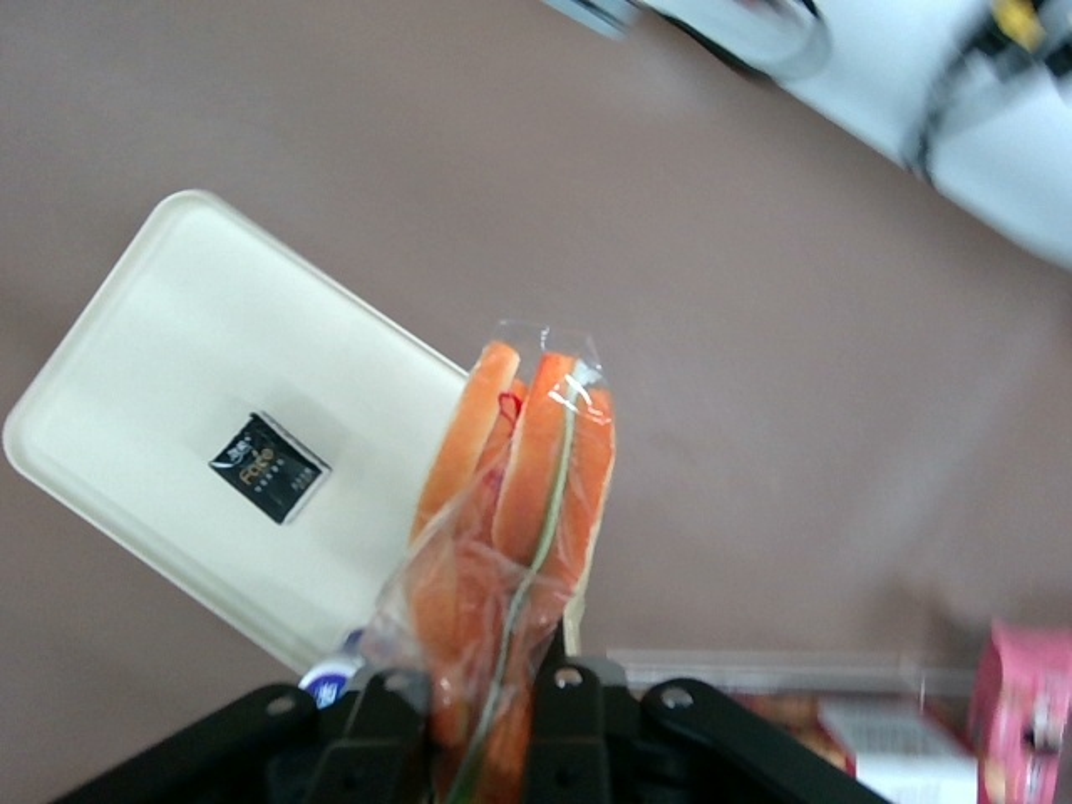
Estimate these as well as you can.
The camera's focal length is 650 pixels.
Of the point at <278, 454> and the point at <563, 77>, the point at <278, 454> is higher.
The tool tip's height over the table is 0.358 m.
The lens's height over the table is 0.514 m.
